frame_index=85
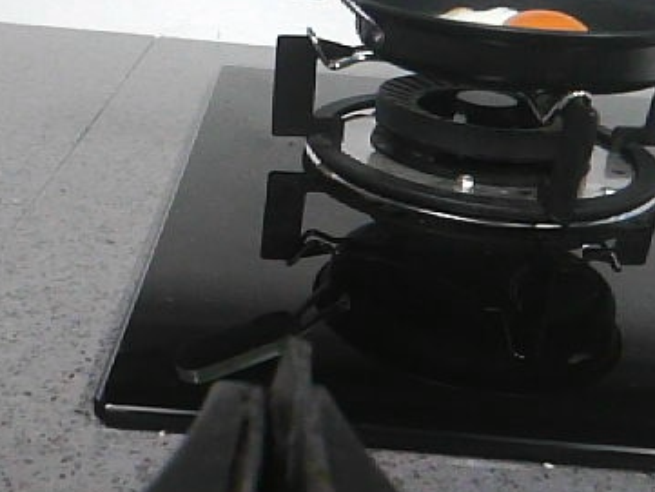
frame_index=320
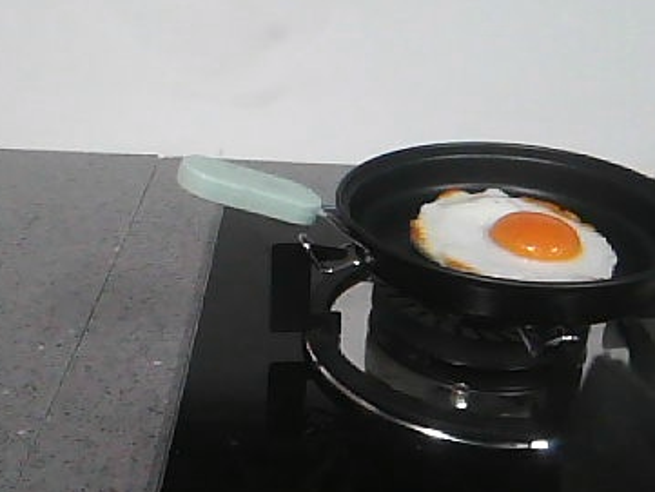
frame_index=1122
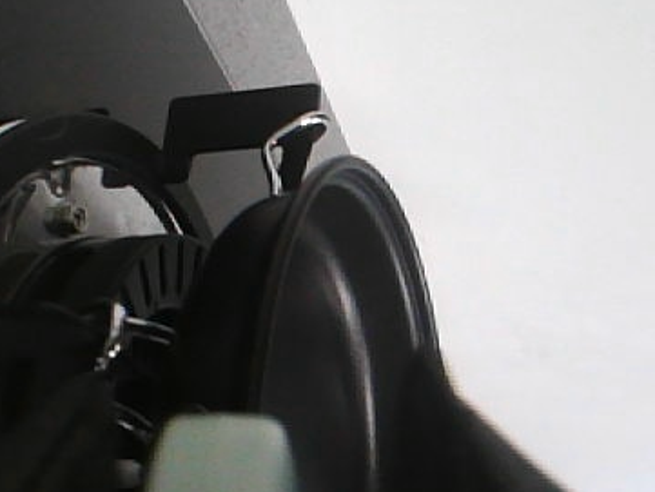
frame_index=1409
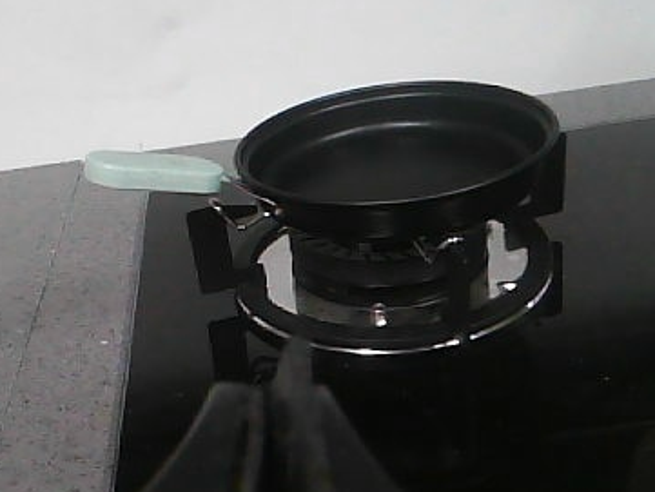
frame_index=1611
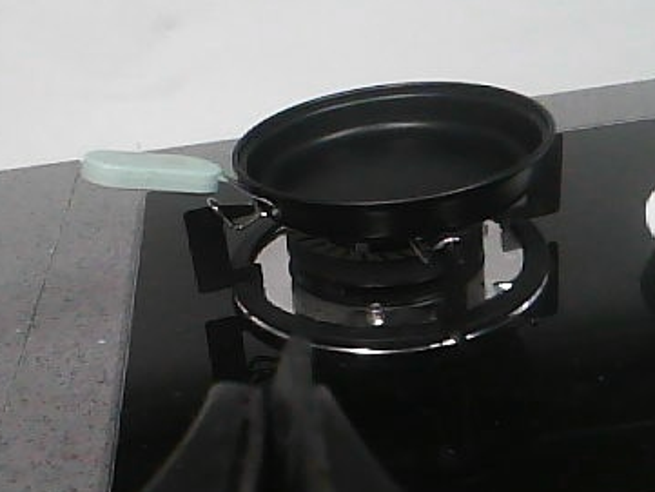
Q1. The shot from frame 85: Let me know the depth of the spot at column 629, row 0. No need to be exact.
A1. 19 inches

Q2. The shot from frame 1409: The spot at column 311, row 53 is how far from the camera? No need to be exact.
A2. 29 inches

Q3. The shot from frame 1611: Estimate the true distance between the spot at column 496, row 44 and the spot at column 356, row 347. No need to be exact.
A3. 16 inches

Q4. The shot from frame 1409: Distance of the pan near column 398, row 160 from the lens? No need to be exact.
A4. 20 inches

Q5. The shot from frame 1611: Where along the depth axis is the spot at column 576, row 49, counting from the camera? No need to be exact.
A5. 30 inches

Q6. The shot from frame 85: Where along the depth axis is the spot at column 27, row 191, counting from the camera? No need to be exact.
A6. 16 inches

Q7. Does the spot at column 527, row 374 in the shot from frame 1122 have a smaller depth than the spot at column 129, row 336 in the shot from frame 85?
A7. No

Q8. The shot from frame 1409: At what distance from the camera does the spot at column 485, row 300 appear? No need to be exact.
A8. 18 inches

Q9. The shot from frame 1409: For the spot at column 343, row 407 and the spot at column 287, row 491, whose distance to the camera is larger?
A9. The spot at column 343, row 407

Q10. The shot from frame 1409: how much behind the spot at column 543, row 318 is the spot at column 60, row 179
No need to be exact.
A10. 10 inches

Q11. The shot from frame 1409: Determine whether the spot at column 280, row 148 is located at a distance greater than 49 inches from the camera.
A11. No

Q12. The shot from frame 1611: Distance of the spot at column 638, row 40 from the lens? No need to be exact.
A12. 31 inches

